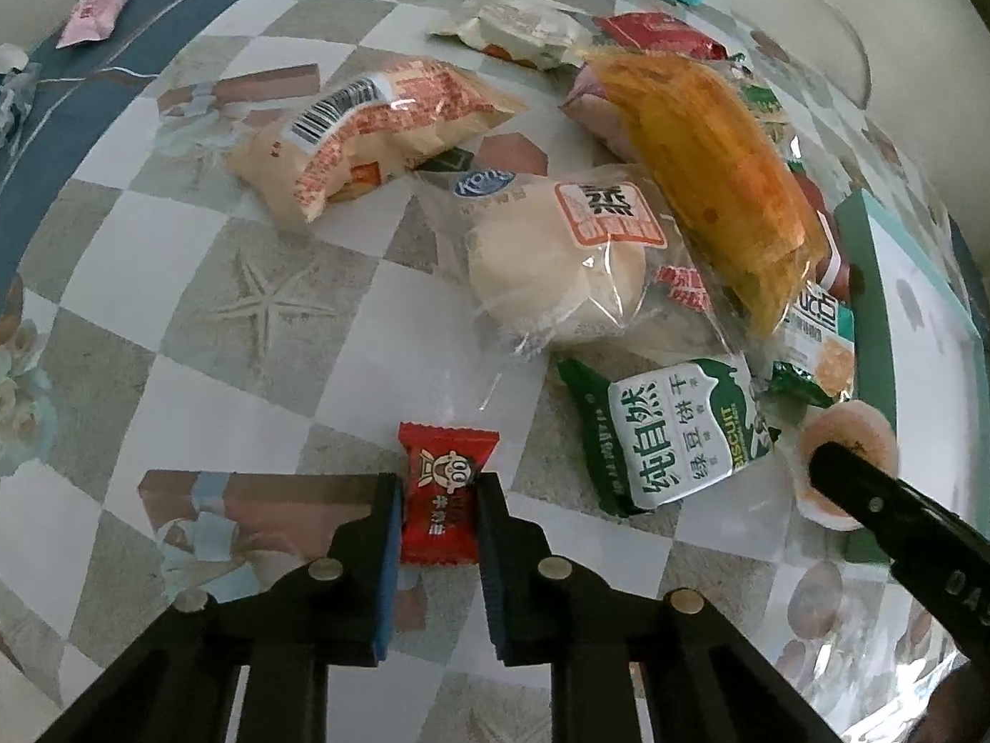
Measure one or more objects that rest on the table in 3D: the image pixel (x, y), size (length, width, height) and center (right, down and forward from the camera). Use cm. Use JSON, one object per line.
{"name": "round bread in plastic", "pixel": [528, 271], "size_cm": [4.8, 3.6, 4.6], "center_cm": [1.3, -2.3, 12.8]}
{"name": "green white snack packet", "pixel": [652, 439], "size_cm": [6.4, 4.9, 2.6], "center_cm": [5.8, 1.4, 13.9]}
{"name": "beige snack bag", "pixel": [365, 132], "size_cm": [9.5, 5.2, 4.0], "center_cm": [-4.2, -8.6, 13.6]}

